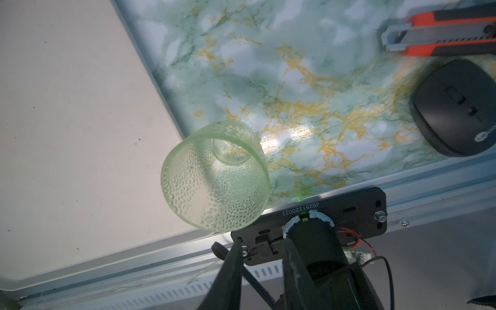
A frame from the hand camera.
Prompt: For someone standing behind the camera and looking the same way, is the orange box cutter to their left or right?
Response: right

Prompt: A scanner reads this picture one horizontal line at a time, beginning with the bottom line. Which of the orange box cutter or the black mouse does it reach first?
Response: the black mouse

